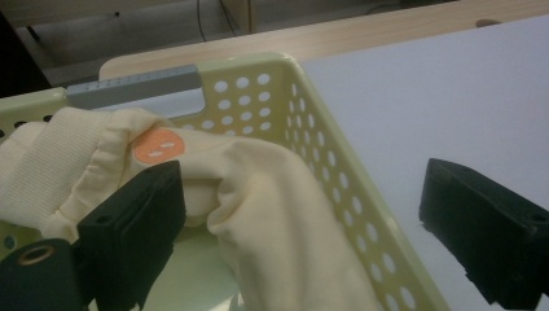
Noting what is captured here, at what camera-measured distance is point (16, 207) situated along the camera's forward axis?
146mm

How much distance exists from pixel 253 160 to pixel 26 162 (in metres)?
0.121

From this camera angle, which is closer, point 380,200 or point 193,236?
point 380,200

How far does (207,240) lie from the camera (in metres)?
0.204

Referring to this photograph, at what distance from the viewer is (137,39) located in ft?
4.497

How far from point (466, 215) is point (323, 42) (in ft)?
1.139

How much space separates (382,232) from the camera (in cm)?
12.7

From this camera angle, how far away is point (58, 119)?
155 millimetres

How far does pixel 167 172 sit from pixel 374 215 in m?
0.094

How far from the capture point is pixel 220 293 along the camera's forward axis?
0.186m

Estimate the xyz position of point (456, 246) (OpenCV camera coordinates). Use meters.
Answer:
(0.052, 0.026, 0.080)

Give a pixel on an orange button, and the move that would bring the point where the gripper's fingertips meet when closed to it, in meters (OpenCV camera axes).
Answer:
[159, 144], offset (-0.078, -0.014, 0.054)

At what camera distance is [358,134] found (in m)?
0.263

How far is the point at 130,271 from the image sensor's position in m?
0.064

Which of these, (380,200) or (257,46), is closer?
(380,200)

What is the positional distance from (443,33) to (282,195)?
39.7 cm

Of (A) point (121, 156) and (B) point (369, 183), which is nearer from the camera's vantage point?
(B) point (369, 183)

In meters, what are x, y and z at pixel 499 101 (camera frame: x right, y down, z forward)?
(0.237, -0.057, 0.294)
